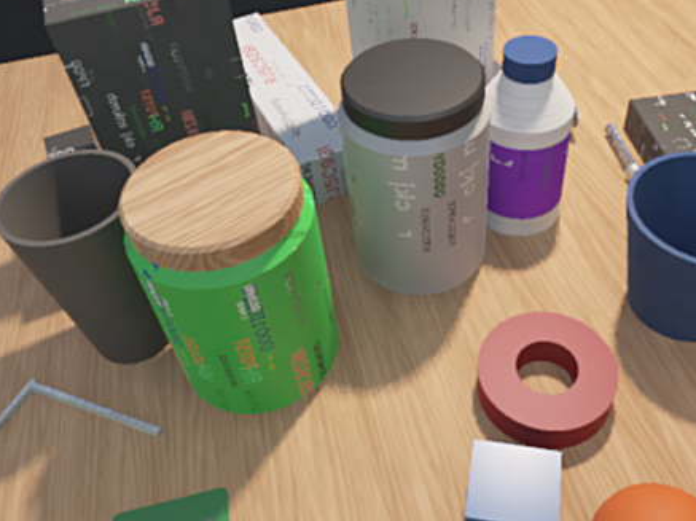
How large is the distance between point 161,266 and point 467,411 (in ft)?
0.559

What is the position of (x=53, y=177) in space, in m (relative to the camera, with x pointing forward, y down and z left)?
(0.370, -0.043, 0.150)

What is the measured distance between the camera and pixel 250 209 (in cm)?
29.7

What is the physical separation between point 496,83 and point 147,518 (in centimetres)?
28.7

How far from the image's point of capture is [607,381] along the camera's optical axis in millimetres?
345

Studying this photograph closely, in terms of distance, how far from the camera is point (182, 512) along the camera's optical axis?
34.7cm

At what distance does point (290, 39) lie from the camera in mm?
632

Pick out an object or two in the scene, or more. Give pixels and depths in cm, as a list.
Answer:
- hex key [72, 402]: 39.2 cm
- bolt [621, 150]: 47.2 cm
- jar [416, 163]: 33.6 cm

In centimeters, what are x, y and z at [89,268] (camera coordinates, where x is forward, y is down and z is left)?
(34.0, 0.3, 12.0)

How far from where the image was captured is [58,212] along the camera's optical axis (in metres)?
0.380

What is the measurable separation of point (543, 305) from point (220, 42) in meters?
0.235

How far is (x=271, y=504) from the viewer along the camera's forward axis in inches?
13.58

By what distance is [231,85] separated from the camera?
1.322 ft

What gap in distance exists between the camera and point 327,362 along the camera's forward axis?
37.8cm
